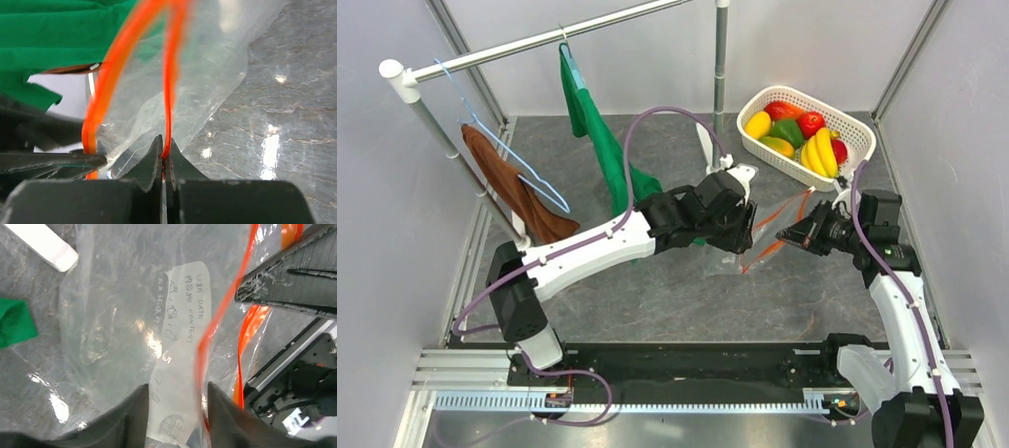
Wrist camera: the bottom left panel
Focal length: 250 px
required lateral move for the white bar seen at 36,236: Left.
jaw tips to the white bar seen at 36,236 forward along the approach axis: 7.5 inches.
